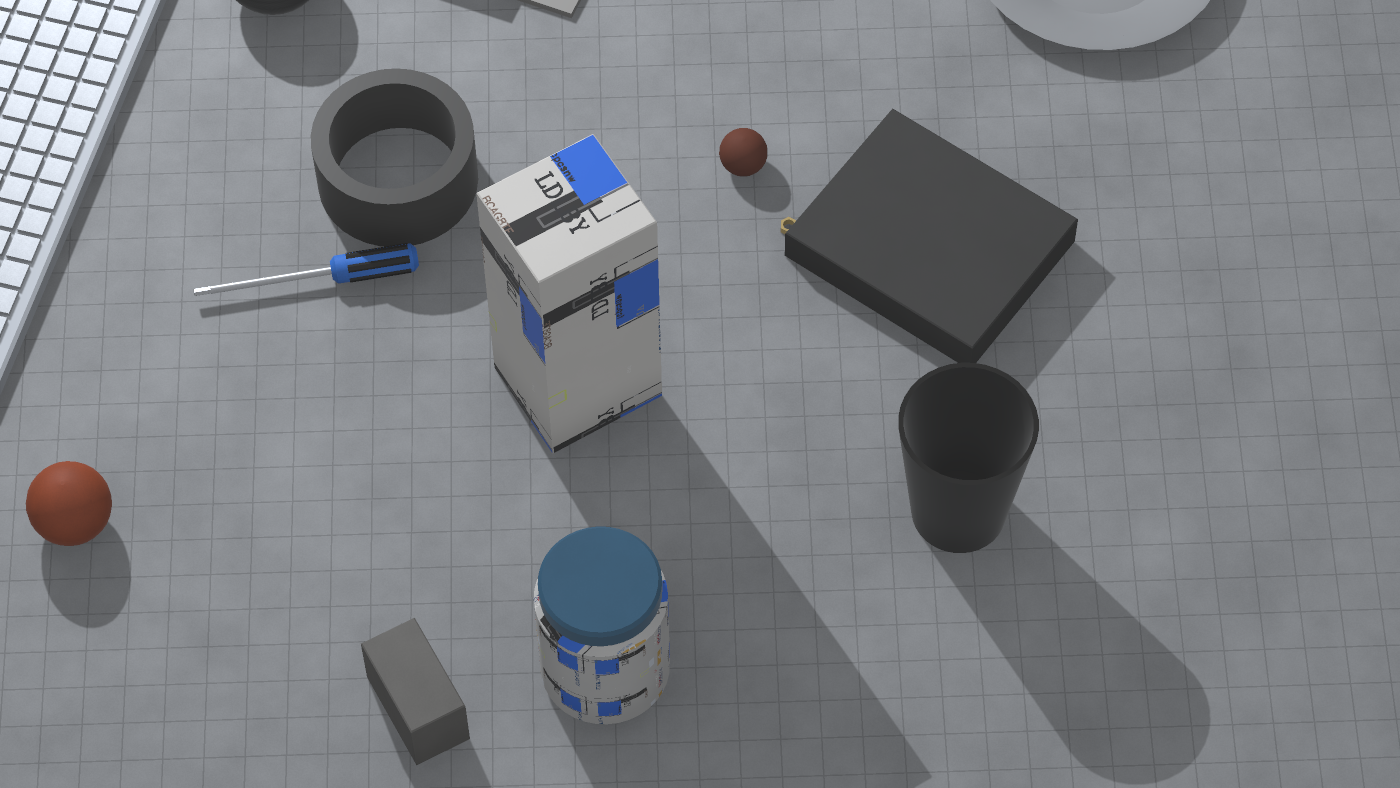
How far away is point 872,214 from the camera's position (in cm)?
226.0

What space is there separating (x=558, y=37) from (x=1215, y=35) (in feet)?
1.345

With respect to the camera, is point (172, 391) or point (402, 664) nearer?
point (402, 664)

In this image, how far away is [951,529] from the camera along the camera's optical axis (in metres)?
2.143

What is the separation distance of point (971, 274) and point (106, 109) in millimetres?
541

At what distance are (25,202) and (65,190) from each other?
2.5 cm

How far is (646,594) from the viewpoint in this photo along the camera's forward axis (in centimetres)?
203.8

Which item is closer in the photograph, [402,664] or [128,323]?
[402,664]

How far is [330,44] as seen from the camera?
7.732 feet

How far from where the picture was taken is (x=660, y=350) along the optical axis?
2182mm

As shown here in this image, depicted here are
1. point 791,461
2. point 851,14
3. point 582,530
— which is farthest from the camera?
point 851,14

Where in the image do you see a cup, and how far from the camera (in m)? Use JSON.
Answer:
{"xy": [965, 444], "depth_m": 2.176}

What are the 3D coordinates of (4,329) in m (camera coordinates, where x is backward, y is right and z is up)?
(-2.238, -0.412, 0.038)

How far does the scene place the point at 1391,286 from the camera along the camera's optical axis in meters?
2.264

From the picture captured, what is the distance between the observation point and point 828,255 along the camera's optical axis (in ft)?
7.368

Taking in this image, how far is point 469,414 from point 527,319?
0.440 feet

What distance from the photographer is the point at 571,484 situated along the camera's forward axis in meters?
2.199

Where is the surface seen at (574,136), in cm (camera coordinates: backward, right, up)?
(-232.1, -7.7, 15.8)
